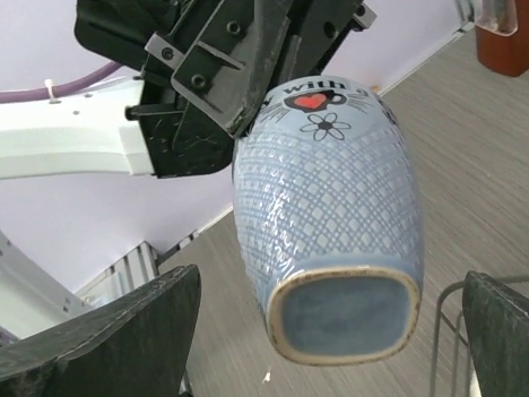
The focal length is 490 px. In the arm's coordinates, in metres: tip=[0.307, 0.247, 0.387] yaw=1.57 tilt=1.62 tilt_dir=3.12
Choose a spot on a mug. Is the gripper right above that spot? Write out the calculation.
Mug: pixel (326, 187)
Going straight down, the gripper lands at: (327, 278)
Offset right in the picture ≈ 0.012 m
Offset up in the picture ≈ 0.010 m
Picture right, in the arm's axes = (cos(yaw), sin(yaw)) = (cos(1.57), sin(1.57)) = (0.001, 1.000)
Picture up, in the arm's axes = (-sin(yaw), cos(yaw)) = (-1.000, 0.001)
Move = offset right * picture right + offset up * picture up = 0.012 * (0.001, 1.000) + 0.010 * (-1.000, 0.001) = (-0.010, 0.012) m
New position = tip + move = (0.307, 0.247) + (-0.010, 0.012) = (0.297, 0.259) m
Length of the move = sqrt((-0.010)^2 + 0.012^2) = 0.016 m
Lined up (within 0.02 m)? 0.016 < 0.02, so yes
